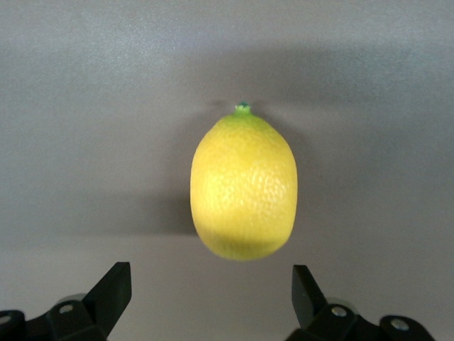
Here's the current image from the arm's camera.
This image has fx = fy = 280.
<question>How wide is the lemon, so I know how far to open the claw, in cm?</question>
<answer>approximately 5.8 centimetres</answer>
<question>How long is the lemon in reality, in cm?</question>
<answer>approximately 9.3 centimetres</answer>
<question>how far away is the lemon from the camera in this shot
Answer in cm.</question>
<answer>approximately 13.7 centimetres</answer>
